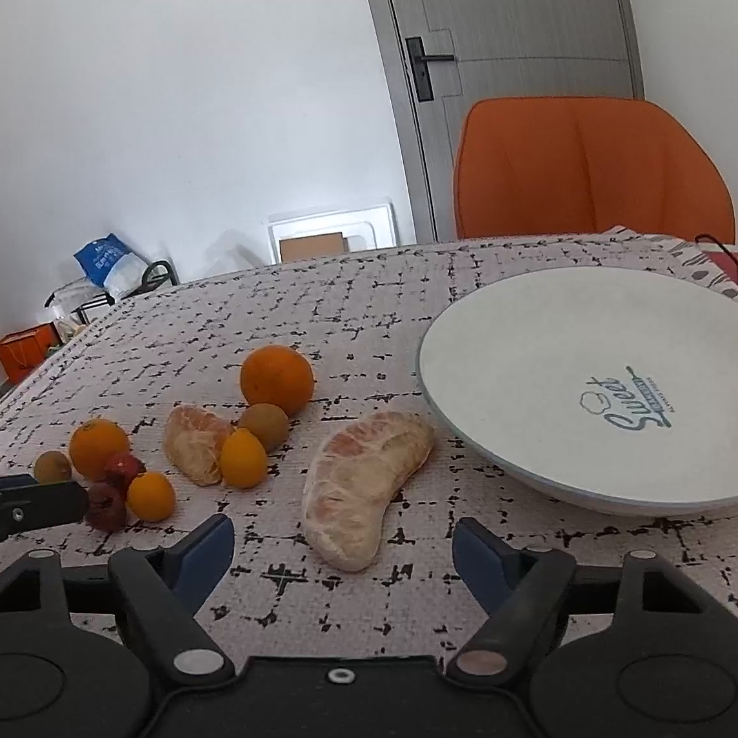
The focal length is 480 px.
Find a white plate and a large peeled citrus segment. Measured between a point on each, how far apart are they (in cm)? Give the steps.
White plate: at (618, 377), depth ~ 23.5 cm
Large peeled citrus segment: at (364, 480), depth ~ 20.5 cm
Difference in the image plane ~ 15.1 cm
Depth difference = 23.5 - 20.5 = 3.0 cm
Distance = sqrt(difference in the image plane**2 + depth difference**2) = sqrt(15.1**2 + 3.0**2) = 15.4 cm
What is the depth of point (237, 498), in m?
0.23
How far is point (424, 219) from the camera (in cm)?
161.1
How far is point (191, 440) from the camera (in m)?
0.25
